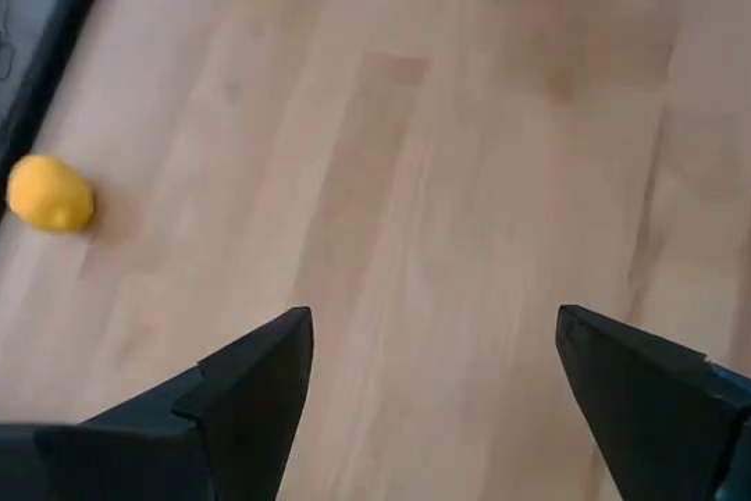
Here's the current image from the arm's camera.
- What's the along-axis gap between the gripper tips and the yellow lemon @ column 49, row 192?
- about 0.224 meters
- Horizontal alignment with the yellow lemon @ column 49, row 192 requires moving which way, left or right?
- left
